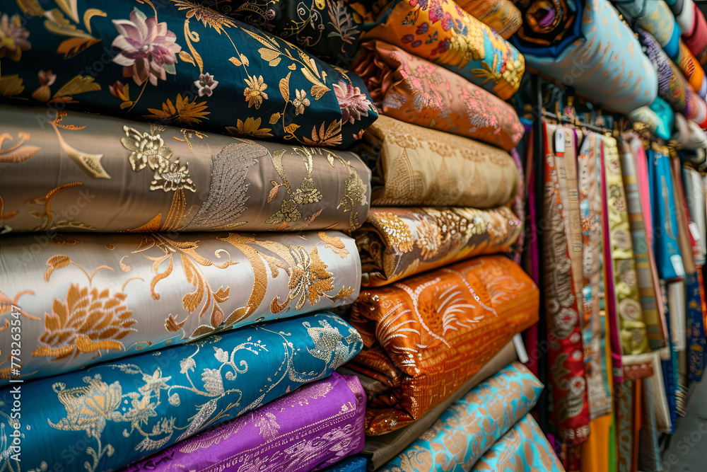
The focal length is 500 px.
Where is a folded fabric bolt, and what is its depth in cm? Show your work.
Position in the image: (436, 333)
Opposite edges: (364, 387), (521, 269)
Size in the image = √((521 − 364)² + (387 − 269)²) = 196 px
True size ≈ 38.3 cm
Distance = focal length × true size ÷ size in the image = 500 × 38.3 ÷ 196 = 97.7 cm
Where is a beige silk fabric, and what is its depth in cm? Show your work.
Position in the image: (430, 239)
Opposite edges: (359, 252), (520, 223)
Size in the image = √((520 − 359)² + (252 − 223)²) = 164 px
True size ≈ 32.8 cm
Distance = focal length × true size ÷ size in the image = 500 × 32.8 ÷ 164 = 100.0 cm
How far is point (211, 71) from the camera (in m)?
0.647
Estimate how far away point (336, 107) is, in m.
0.807
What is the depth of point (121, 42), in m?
0.574
